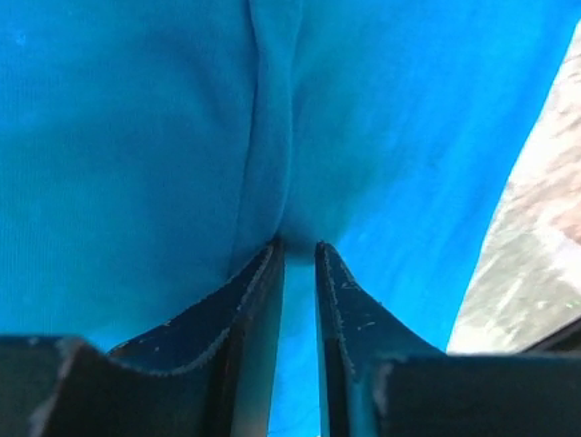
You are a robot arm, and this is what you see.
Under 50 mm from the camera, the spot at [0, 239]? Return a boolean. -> False
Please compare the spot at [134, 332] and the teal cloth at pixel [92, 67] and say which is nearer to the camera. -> The teal cloth at pixel [92, 67].
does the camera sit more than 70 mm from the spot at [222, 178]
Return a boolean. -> True
